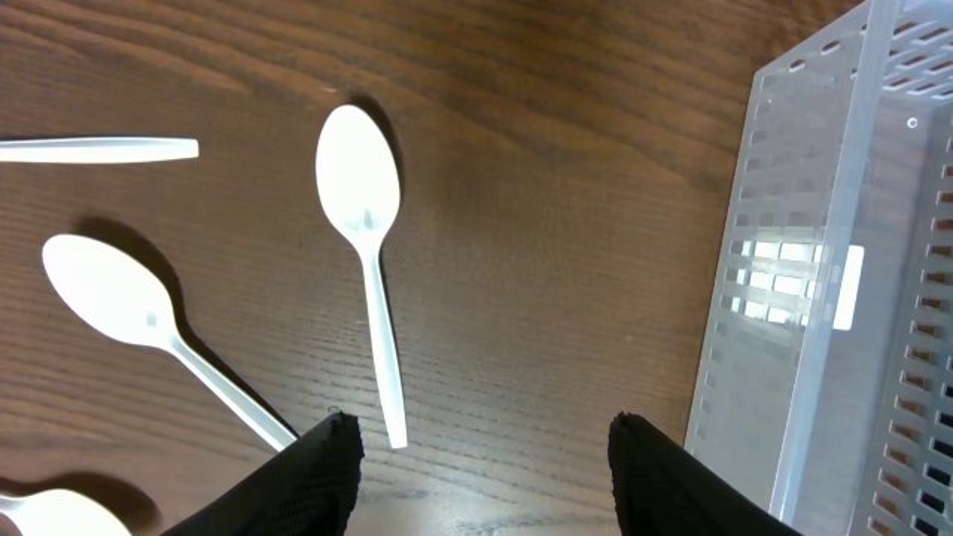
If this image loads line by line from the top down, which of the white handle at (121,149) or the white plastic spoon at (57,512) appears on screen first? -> the white handle
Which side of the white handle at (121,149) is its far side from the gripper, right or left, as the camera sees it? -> left
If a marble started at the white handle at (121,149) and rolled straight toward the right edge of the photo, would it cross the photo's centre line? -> yes
